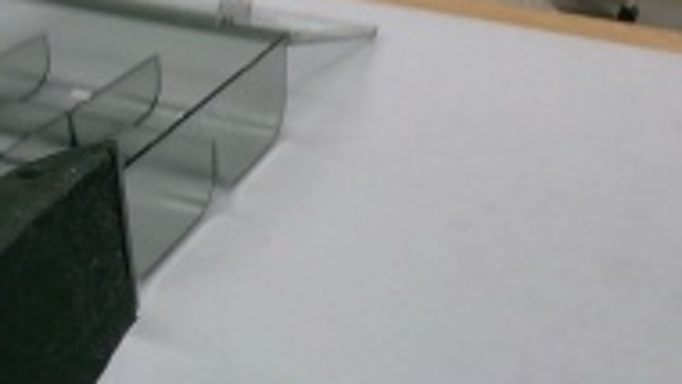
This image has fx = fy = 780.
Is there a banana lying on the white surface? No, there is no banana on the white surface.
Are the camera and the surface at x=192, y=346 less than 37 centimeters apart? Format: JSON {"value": true}
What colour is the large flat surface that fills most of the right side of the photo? The large flat surface is white.
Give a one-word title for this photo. Compartments
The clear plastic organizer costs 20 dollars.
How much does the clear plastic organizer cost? 20 dollars
